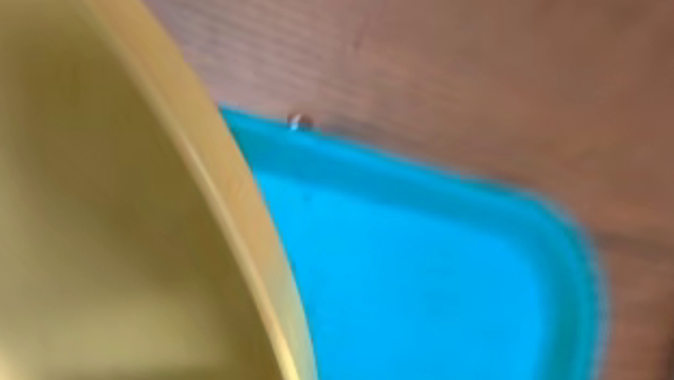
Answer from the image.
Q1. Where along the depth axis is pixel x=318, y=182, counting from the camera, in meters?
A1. 0.249

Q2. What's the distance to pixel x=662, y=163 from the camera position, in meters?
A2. 0.307

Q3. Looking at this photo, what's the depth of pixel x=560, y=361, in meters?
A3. 0.284

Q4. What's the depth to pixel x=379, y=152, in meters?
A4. 0.258

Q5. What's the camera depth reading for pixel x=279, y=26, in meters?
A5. 0.244

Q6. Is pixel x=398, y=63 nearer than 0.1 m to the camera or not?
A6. no

